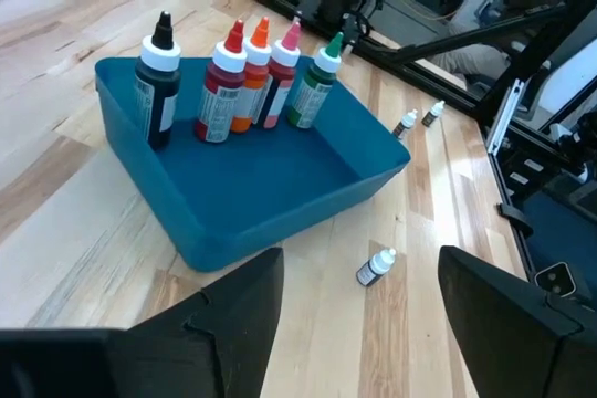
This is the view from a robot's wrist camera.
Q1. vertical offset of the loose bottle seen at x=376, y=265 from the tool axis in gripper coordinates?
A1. 4.2 inches down.

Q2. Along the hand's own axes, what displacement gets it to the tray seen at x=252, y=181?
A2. 3.6 inches left, 1.9 inches down, 9.9 inches forward.

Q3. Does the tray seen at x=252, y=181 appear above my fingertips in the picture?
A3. Yes.

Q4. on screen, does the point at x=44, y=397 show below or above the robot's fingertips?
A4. Below.

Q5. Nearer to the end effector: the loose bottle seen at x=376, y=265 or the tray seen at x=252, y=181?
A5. The loose bottle.

